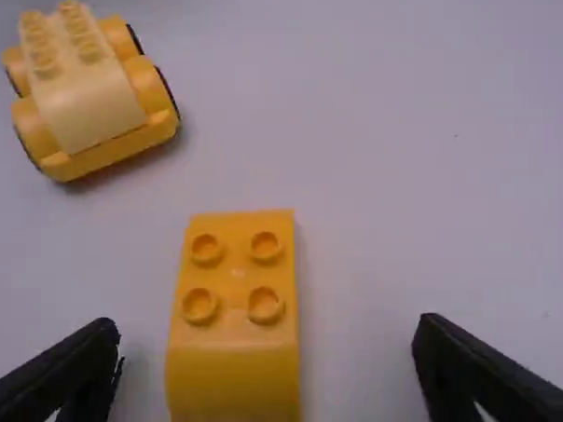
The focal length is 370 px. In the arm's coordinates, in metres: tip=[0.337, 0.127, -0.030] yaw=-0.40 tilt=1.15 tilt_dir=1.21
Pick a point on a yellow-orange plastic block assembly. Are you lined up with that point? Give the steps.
Yellow-orange plastic block assembly: at (232, 361)
Spot straight below the gripper: (268, 336)
Gap right in the image ≈ -0.008 m
Gap up in the image ≈ -0.010 m
Image right, in the arm's axes = (cos(yaw), sin(yaw)) = (cos(-0.40), sin(-0.40)) = (0.921, -0.389)
Image up, in the arm's axes = (-sin(yaw), cos(yaw)) = (0.389, 0.921)
Move = gap right · image right + gap up · image up = -0.008 · (0.921, -0.389) + (-0.010) · (0.389, 0.921) = (-0.011, -0.006) m
Target = tip + move = (0.337, 0.127) + (-0.011, -0.006) = (0.326, 0.121) m
Length of the move = √((-0.011)² + (-0.006)²) = 0.013 m
Lined up (within 0.02 m)? 0.013 < 0.02, so yes
